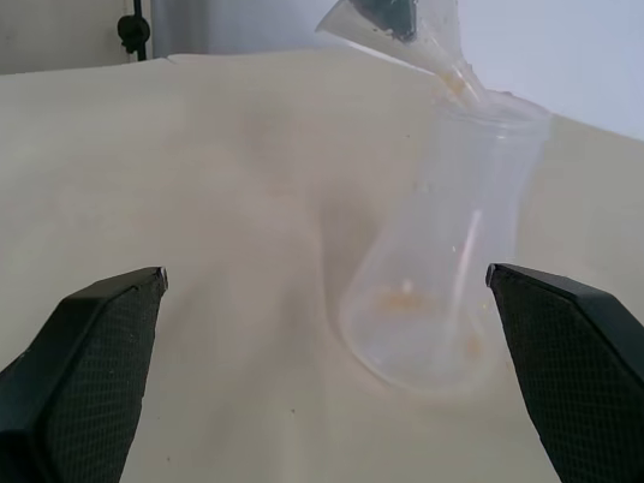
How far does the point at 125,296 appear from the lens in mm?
78

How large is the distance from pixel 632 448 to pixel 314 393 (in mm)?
145

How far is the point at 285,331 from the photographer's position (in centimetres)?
22.4

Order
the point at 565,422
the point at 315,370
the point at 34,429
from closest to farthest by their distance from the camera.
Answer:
the point at 34,429, the point at 565,422, the point at 315,370

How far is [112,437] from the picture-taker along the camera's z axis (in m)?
0.069

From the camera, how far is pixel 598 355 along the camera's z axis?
66 mm

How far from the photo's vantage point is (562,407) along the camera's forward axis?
7.4 cm

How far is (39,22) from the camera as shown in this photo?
0.850 meters

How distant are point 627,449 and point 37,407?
75mm

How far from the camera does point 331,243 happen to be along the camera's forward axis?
288 mm

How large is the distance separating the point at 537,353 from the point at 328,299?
166 millimetres

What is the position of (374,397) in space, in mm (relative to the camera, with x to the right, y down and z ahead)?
(22, 64, 195)

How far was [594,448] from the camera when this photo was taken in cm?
6.8

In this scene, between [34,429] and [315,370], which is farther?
[315,370]

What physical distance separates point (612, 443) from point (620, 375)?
10 mm

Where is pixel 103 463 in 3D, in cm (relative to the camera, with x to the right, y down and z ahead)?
(-3.2, 3.2, 6.7)

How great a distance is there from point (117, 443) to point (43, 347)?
0.020 meters

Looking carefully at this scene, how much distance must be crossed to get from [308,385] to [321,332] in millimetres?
32

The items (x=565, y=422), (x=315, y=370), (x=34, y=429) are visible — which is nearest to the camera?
(x=34, y=429)

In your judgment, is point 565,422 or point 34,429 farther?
point 565,422

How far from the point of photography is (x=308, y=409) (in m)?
0.187

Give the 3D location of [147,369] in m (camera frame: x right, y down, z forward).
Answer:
(-0.034, 0.025, 0.089)
